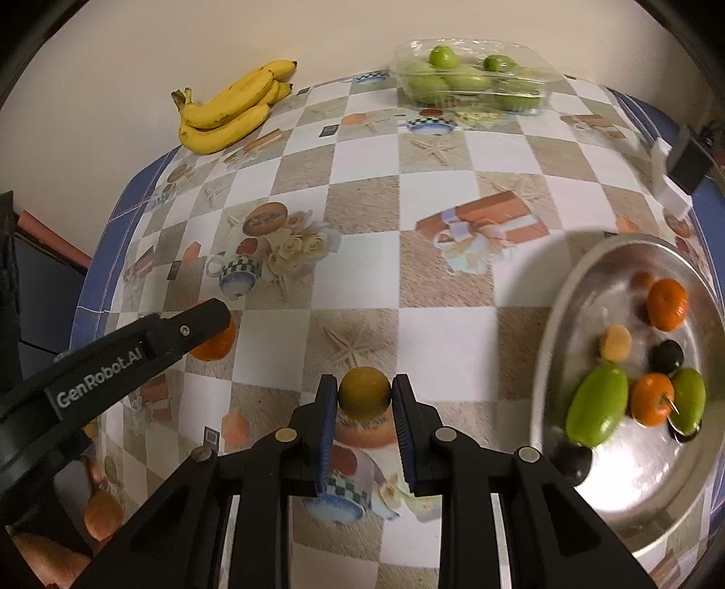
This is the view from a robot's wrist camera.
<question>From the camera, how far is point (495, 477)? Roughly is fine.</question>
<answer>Approximately 6 centimeters</answer>
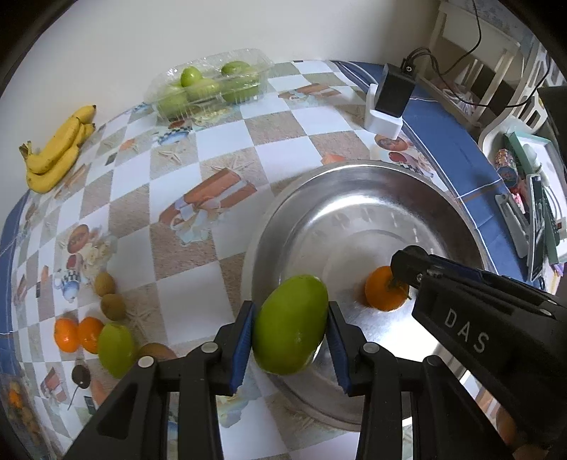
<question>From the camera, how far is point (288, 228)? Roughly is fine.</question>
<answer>Approximately 18 centimeters</answer>
